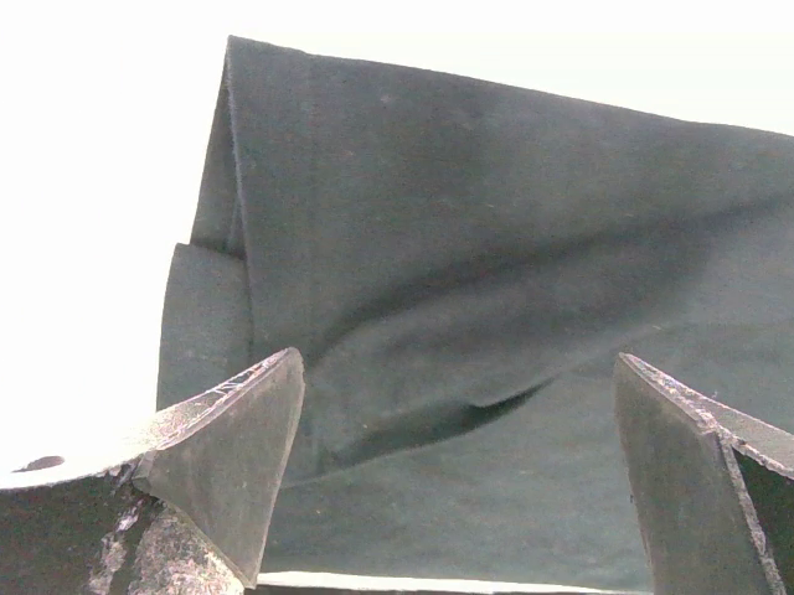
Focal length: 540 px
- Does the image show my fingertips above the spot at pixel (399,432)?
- Yes.
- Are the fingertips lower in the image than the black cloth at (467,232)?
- Yes.
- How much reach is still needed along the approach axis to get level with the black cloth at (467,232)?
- I'd say 52 millimetres.
